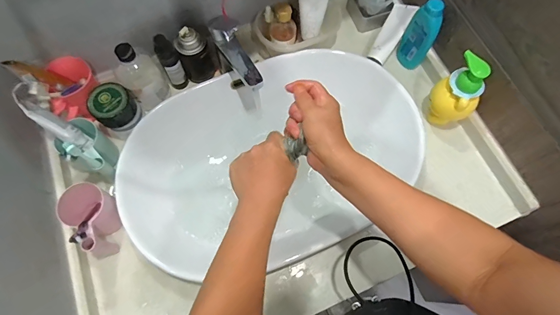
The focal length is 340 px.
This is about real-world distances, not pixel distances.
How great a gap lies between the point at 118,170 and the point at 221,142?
210 millimetres

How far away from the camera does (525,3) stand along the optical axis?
1.693 ft

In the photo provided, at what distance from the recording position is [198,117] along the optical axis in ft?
2.372

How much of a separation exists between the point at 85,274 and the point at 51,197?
153mm

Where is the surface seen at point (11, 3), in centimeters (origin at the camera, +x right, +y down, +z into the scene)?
(-41.8, -23.9, 53.3)

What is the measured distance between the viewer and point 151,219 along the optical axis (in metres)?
0.621

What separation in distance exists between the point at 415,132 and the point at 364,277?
284mm

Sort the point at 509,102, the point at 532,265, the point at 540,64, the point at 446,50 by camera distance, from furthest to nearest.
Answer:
the point at 446,50
the point at 509,102
the point at 540,64
the point at 532,265

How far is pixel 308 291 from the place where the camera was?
0.600m

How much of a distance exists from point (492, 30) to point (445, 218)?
396mm

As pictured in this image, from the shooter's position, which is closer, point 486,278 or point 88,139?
point 486,278

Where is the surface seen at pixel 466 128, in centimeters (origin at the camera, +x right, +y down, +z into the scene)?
(38.3, -5.9, 70.5)

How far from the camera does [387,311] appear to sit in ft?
1.513

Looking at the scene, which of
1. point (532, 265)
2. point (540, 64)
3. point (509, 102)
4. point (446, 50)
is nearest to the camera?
point (532, 265)

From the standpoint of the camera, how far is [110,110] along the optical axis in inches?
24.46

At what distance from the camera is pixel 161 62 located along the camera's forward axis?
670 millimetres

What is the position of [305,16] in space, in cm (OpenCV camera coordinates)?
(5.2, -28.7, 69.5)

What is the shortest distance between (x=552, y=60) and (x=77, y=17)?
0.772 metres

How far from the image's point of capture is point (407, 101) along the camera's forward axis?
0.660 m

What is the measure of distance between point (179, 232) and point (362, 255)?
1.137 feet

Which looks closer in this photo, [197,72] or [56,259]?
[56,259]

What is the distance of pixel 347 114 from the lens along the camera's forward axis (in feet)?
2.347
